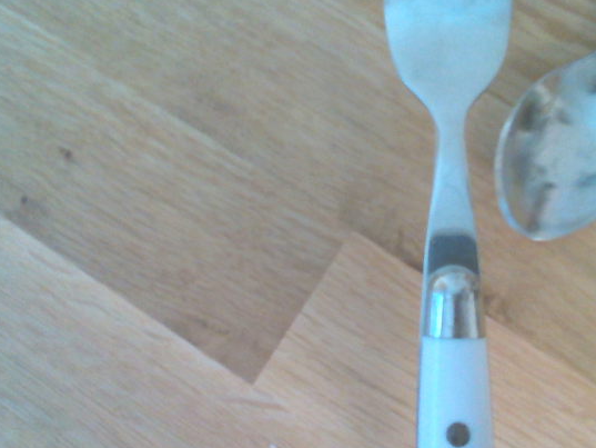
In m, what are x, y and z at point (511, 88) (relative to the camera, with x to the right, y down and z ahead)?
(0.057, -0.036, 0.179)

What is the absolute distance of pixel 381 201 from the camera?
0.18m

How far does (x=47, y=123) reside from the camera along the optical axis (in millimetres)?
191

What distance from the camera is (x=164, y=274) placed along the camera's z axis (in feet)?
0.61

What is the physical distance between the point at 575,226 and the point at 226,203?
0.09 m

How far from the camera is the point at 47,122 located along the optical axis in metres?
0.19

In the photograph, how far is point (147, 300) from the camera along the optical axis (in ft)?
0.61

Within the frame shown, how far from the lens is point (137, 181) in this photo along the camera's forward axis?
0.19 meters

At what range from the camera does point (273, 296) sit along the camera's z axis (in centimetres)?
18.2

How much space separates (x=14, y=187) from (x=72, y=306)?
3.7 centimetres

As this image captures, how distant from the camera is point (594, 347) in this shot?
0.17m

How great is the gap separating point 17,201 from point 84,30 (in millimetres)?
51

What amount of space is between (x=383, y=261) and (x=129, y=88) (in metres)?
0.09

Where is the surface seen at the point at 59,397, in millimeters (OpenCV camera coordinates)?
(-65, 47, 186)

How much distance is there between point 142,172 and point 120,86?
0.03 m

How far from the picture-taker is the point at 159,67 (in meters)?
0.19

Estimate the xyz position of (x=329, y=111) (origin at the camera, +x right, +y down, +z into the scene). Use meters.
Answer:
(0.008, -0.031, 0.184)

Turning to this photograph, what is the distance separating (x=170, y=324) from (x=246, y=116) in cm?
6.1
